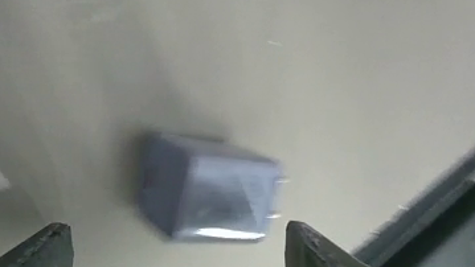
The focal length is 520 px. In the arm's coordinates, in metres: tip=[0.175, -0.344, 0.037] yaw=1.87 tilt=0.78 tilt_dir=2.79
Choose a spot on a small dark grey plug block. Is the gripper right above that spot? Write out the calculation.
Small dark grey plug block: pixel (209, 188)
Spot straight below the gripper: (172, 232)
Gap right in the image ≈ 0.011 m
Gap up in the image ≈ 0.012 m
Image right, in the arm's axes = (cos(yaw), sin(yaw)) = (cos(1.87), sin(1.87)) = (-0.295, 0.956)
Image up, in the arm's axes = (-sin(yaw), cos(yaw)) = (-0.956, -0.295)
Move = gap right × image right + gap up × image up = 0.011 × (-0.295, 0.956) + 0.012 × (-0.956, -0.295) = (-0.015, 0.007) m
New position = tip + move = (0.175, -0.344) + (-0.015, 0.007) = (0.160, -0.337) m
Distance to move = √((-0.015)² + 0.007²) = 0.017 m
Lined up (within 0.02 m)? 0.017 < 0.02, so yes
